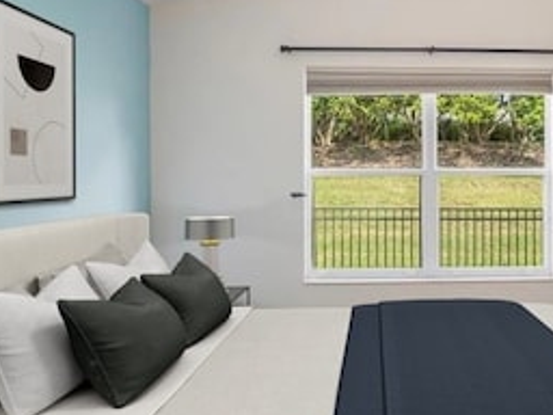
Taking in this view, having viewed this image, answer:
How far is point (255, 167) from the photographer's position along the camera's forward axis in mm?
4470

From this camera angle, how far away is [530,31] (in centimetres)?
414

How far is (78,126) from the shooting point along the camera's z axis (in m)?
3.54

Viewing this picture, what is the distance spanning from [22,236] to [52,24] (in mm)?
1126

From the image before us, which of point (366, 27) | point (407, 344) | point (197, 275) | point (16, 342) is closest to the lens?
point (16, 342)

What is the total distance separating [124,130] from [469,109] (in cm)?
224

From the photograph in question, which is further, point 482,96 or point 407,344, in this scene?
point 482,96

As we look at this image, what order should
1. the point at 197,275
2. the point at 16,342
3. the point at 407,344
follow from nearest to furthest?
1. the point at 16,342
2. the point at 407,344
3. the point at 197,275

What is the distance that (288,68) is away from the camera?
4.39 metres

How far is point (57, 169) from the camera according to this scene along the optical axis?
3279mm

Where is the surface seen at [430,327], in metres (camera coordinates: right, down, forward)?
(0.62, 0.47, 2.53)

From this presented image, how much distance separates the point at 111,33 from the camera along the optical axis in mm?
3920

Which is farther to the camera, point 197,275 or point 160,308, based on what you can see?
point 197,275

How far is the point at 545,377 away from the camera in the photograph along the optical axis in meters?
1.86

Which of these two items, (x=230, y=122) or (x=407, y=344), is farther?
(x=230, y=122)

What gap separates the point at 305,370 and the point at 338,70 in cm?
263

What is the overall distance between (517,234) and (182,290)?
8.72 feet

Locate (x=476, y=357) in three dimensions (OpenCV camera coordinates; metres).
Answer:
(0.66, 0.50, 2.09)

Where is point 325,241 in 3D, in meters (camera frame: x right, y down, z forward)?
(0.36, 0.23, 4.56)

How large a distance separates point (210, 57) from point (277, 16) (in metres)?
0.52

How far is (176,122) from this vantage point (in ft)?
14.9

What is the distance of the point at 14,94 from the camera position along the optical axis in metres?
2.93

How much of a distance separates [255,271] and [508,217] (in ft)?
5.84
